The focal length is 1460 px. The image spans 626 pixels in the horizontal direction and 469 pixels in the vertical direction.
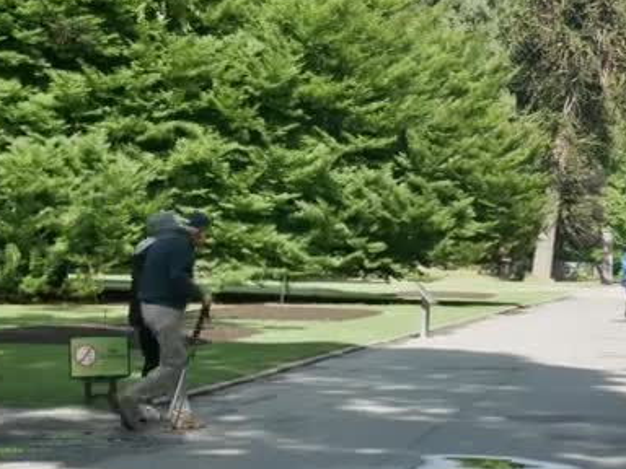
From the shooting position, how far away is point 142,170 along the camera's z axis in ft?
130

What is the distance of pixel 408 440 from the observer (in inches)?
476

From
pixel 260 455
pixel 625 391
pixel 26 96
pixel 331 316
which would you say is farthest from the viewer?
pixel 26 96

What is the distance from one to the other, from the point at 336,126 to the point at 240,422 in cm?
3006

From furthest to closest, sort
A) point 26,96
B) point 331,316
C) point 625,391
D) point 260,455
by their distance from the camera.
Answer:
point 26,96
point 331,316
point 625,391
point 260,455

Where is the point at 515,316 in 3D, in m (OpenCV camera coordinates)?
(4.98, 2.02, 35.77)

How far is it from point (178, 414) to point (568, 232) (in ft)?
200

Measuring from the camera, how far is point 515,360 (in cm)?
2100

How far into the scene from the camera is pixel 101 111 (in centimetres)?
4024

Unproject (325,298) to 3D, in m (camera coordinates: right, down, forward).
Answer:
(0.39, 2.03, 45.99)

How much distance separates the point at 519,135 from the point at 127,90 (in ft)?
44.6

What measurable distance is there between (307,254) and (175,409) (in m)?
28.6

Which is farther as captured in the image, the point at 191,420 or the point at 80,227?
the point at 80,227

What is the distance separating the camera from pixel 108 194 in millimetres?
38404

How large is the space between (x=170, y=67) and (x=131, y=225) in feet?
14.8

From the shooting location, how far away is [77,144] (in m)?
39.0

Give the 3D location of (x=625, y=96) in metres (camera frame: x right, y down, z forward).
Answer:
(13.01, -5.74, 60.70)

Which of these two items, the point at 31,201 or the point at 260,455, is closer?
the point at 260,455

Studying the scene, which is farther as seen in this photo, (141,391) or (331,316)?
(331,316)

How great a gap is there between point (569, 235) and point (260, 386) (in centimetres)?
5764

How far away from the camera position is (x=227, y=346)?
2310 centimetres

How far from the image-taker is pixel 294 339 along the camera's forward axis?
2508cm

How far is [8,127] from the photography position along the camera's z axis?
4010 cm
